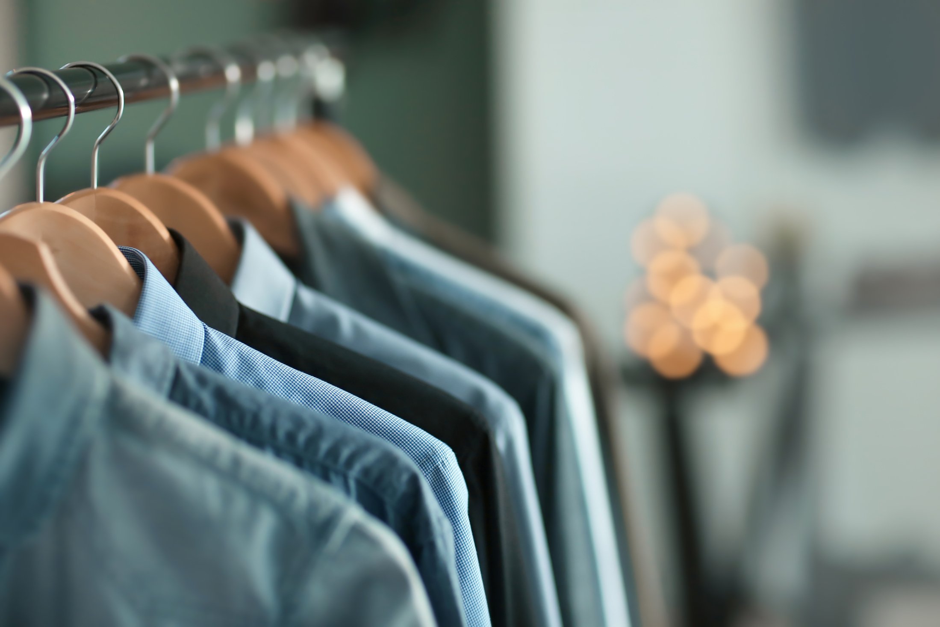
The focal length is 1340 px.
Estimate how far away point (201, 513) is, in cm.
64.5
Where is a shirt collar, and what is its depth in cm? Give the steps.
Position in the image: (164, 311)
Opposite edges: (124, 246), (197, 363)
Size in pixels = sqrt((197 - 124)^2 + (363 - 246)^2) = 138 px
True size: about 7.7 cm
Depth = focal length * true size / size in pixels = 1340 * 7.7 / 138 = 74.8 cm
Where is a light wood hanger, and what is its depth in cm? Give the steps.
Position in the image: (181, 193)
Opposite edges: (122, 56), (225, 282)
Size in pixels = sqrt((225 - 122)^2 + (282 - 56)^2) = 248 px
True size: about 16.3 cm
Depth = focal length * true size / size in pixels = 1340 * 16.3 / 248 = 88.1 cm
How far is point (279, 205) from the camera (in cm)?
100.7
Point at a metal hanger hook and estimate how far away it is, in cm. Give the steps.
Position in the image: (60, 134)
Opposite edges: (41, 201), (50, 72)
Size in pixels = sqrt((50 - 41)^2 + (201 - 72)^2) = 129 px
True size: about 7.7 cm
Depth = focal length * true size / size in pixels = 1340 * 7.7 / 129 = 80.0 cm
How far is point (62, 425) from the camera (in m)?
0.630
